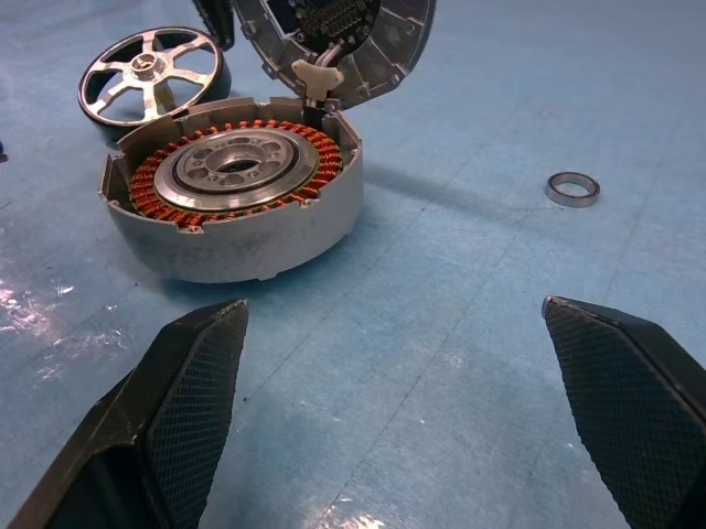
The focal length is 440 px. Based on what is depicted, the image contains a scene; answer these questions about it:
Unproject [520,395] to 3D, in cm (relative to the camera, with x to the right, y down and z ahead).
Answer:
(4.9, 3.7, 12.4)

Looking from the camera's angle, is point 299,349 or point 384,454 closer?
point 384,454

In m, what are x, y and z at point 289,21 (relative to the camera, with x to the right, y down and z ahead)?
(-0.023, -0.099, 0.176)

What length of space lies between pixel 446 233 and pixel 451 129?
0.084 meters

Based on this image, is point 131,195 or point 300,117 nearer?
point 131,195

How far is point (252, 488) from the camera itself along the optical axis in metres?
0.112

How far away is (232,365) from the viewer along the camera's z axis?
93 mm

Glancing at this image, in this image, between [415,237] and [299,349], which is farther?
[415,237]

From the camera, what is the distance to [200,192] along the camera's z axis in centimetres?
15.8

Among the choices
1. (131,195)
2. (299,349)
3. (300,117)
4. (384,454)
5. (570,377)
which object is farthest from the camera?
(300,117)

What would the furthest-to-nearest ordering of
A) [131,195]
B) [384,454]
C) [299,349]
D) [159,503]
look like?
[131,195] → [299,349] → [384,454] → [159,503]

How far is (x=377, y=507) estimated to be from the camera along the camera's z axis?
107 millimetres

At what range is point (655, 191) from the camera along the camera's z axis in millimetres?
183

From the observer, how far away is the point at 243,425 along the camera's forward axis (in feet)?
0.409

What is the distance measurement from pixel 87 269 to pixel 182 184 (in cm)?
5.4

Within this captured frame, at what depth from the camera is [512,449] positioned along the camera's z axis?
4.47 inches

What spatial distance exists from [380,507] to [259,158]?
0.128 m

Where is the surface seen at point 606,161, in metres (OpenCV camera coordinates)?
(0.120, -0.048, 0.200)

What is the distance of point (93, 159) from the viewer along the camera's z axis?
238mm

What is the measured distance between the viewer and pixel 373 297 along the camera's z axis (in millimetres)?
154

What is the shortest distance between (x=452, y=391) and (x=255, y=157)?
11.4 centimetres

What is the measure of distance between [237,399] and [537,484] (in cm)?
8.5

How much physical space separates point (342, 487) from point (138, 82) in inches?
9.55
